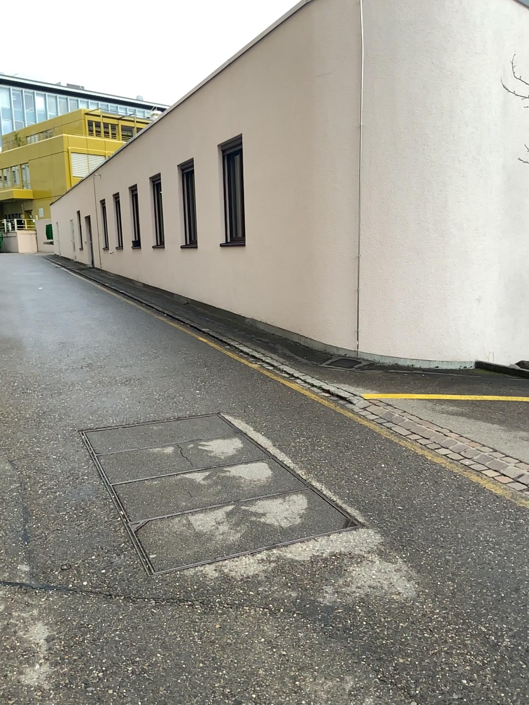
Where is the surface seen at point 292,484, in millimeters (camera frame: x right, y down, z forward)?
(183, 894, 3748)

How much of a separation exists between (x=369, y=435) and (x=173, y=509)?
1917 mm

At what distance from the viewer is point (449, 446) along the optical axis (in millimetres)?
4426

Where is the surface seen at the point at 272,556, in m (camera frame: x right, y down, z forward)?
(0.05, 1.04, 2.90)

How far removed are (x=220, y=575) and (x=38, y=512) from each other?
1216 millimetres

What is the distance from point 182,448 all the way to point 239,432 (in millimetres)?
576

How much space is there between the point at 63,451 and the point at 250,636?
240 centimetres

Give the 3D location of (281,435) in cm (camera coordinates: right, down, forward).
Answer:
(14, 72, 468)

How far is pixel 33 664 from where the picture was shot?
214 centimetres

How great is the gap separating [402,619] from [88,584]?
1.38 m

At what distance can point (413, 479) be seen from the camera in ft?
12.5

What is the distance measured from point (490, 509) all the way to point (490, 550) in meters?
0.48

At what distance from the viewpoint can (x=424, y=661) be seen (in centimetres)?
219

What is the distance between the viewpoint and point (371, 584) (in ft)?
8.75

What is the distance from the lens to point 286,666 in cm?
215

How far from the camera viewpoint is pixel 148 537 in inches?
121

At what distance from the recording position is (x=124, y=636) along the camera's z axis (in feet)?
7.54

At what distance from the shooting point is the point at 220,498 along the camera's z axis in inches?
139
